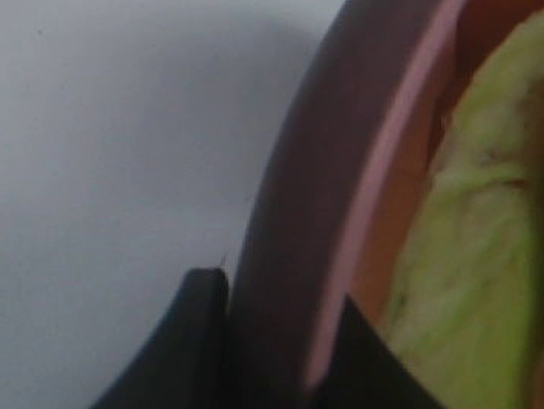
(1) Tell me how far into the scene the point near (301, 172) sits, measured from the camera.
Solution: 3.6 inches, roughly.
(2) dist the point near (301, 172) to the point at (160, 86)?
Solution: The distance is about 8.5 inches.
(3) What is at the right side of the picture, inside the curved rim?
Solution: It is a pale yellow-green, uneven-looking item that might be food or a crumpled material.
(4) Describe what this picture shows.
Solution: A blurry close-up shows dark gripper fingers at the bottom around the edge of a curved, dark reddish-brown dish-like object with a yellow-green item inside, against a plain grey surface.
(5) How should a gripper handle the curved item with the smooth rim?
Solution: Grip it gently by the rim and keep it level so that whatever is inside doesn't spill.
